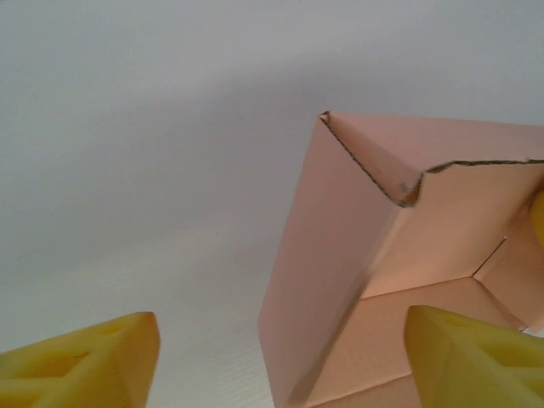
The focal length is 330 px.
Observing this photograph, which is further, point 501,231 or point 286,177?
point 286,177

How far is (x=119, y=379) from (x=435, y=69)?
37.8 cm

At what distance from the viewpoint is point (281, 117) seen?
31.0 cm

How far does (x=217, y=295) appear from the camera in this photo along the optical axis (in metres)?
0.258

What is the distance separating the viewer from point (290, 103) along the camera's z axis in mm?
315

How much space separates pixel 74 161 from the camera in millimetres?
283

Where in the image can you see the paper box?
[323, 272]

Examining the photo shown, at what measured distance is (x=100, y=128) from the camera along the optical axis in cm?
29.4

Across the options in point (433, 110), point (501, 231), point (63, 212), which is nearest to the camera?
point (501, 231)

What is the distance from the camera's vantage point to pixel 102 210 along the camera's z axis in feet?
0.892

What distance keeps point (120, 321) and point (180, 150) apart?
225 mm

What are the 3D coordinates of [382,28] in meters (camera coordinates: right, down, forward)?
(0.119, -0.186, 0.350)

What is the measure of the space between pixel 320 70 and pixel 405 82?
0.283 ft

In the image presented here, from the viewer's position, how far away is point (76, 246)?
0.262 m

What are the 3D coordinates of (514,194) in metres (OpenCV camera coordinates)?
(0.096, -0.004, 0.129)

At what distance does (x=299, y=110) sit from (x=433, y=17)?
0.638ft

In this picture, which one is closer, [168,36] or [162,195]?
[162,195]

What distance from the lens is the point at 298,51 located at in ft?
1.094
